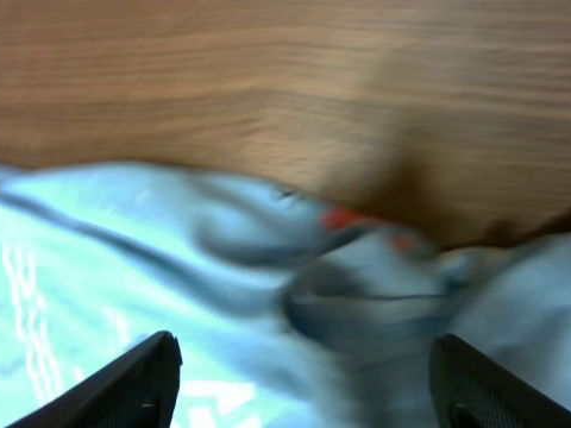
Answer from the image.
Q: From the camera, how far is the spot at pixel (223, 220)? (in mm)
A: Estimated at 187 mm.
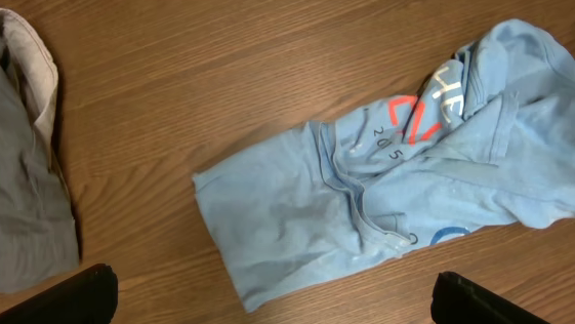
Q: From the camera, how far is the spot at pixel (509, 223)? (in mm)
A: Estimated at 391 mm.
